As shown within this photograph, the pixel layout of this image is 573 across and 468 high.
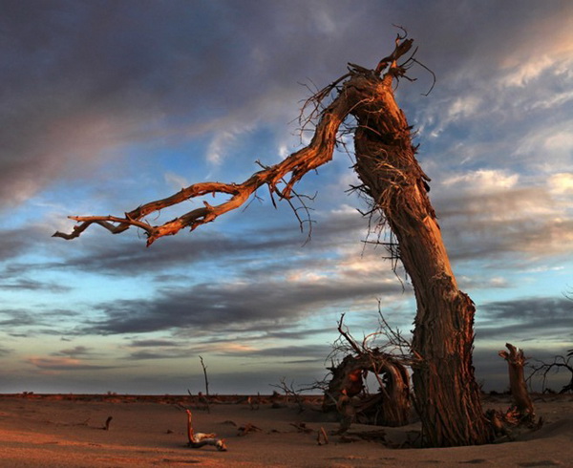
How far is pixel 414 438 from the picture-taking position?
25.6 feet

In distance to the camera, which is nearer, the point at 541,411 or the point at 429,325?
the point at 429,325

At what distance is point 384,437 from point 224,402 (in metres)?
6.65

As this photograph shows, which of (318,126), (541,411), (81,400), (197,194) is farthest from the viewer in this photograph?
(81,400)

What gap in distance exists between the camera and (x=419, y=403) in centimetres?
745

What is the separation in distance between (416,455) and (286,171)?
12.8 ft

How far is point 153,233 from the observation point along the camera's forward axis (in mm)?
6031

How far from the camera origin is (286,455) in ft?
19.9

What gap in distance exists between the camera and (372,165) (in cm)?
838

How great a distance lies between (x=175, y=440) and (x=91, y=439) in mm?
1115

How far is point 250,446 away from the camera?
23.5 feet

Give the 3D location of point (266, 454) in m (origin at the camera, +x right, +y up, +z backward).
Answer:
(-0.21, -2.36, -6.09)

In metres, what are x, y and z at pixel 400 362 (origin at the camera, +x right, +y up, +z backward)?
(1.51, -1.70, -7.52)

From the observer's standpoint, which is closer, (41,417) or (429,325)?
(429,325)

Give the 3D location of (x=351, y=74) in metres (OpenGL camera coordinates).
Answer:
(1.01, 2.45, -8.73)

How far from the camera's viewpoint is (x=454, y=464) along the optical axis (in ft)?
17.6

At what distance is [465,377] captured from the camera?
7.32 meters

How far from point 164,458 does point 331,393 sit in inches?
192

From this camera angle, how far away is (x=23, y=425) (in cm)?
905

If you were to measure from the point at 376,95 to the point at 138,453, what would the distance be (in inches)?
227

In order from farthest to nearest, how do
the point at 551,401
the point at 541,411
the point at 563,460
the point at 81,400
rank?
the point at 81,400 > the point at 551,401 > the point at 541,411 > the point at 563,460

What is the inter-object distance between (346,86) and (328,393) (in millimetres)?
4964
